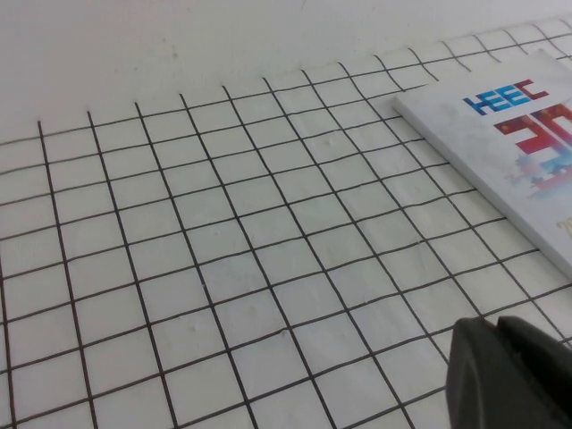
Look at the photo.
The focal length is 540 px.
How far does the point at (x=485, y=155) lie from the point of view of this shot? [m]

0.539

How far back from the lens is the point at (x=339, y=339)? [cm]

41.3

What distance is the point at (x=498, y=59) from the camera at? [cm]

68.4

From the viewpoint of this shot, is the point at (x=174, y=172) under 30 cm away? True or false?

False.

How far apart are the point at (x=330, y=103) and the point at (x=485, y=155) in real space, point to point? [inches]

7.1

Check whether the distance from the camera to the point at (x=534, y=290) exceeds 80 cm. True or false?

False.

